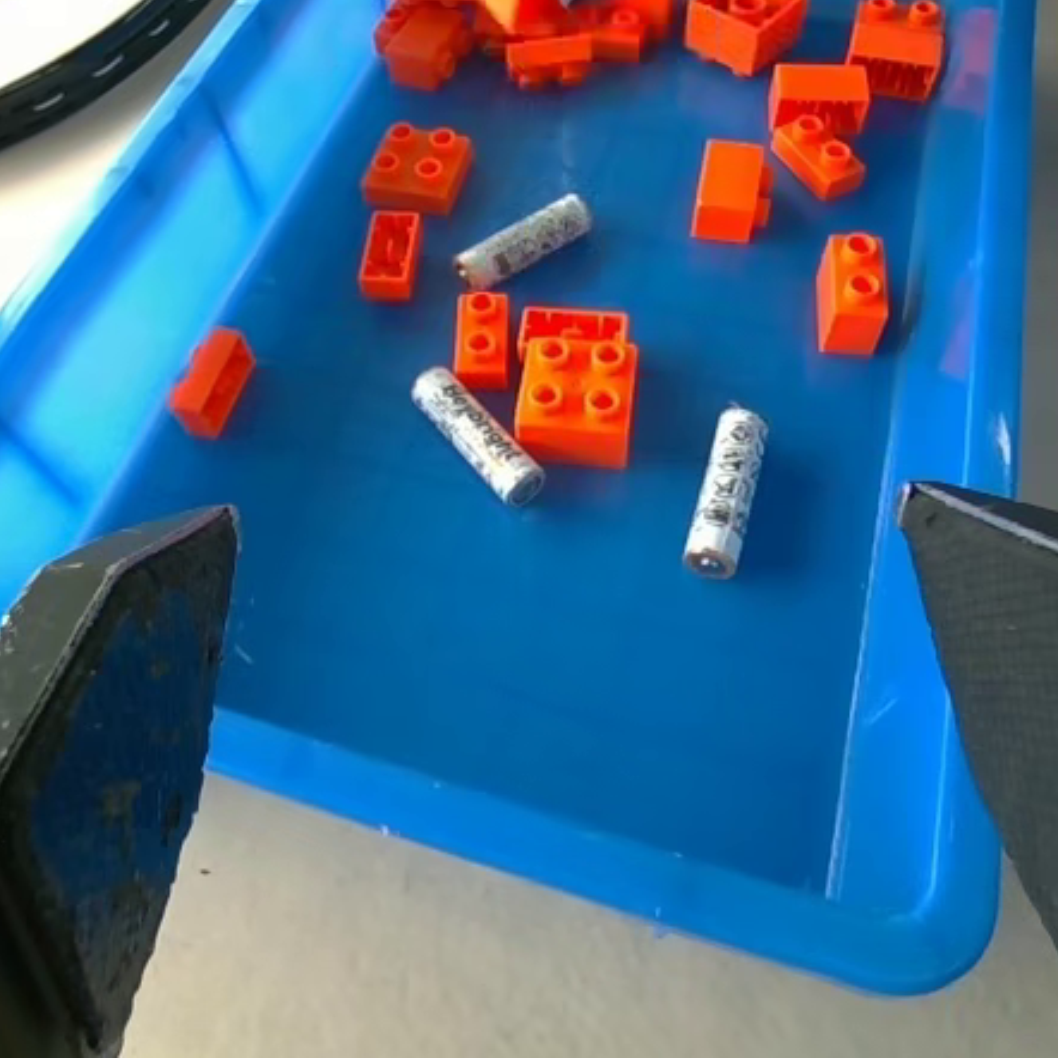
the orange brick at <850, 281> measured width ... 2cm.
